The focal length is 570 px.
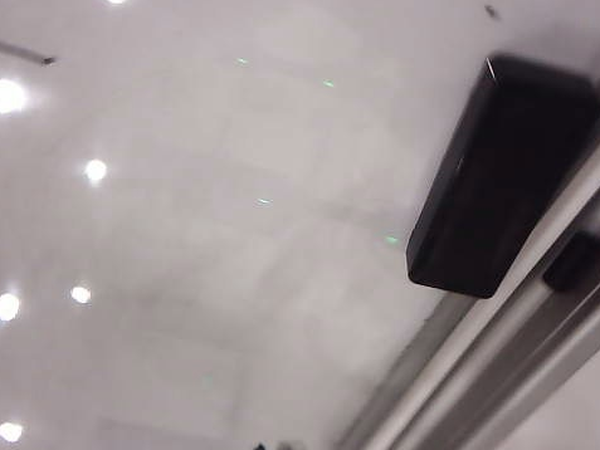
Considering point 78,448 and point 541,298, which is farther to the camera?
point 78,448

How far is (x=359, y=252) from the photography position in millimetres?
360

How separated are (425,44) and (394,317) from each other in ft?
0.62

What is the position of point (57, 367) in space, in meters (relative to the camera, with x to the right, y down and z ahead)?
(-0.189, 0.111, 0.452)

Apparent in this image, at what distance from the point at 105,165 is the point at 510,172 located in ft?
0.73

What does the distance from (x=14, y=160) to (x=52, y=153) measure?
0.91 inches

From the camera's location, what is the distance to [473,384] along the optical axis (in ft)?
1.21

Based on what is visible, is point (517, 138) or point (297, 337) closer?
point (517, 138)

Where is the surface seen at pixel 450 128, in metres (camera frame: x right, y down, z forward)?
(0.081, -0.051, 0.304)

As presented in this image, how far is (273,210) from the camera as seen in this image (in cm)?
34.5

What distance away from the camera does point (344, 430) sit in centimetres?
47.8

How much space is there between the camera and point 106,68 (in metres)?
0.30

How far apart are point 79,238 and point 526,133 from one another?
0.27m

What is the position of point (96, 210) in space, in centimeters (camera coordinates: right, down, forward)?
(-12.4, -0.9, 35.5)

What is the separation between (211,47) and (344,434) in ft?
1.11

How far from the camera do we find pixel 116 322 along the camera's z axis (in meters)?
0.42

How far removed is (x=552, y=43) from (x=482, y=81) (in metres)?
0.04

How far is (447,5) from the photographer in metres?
0.27

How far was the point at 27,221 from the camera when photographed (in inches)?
14.32

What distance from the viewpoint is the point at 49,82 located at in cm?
30.5

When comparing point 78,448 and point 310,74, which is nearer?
point 310,74
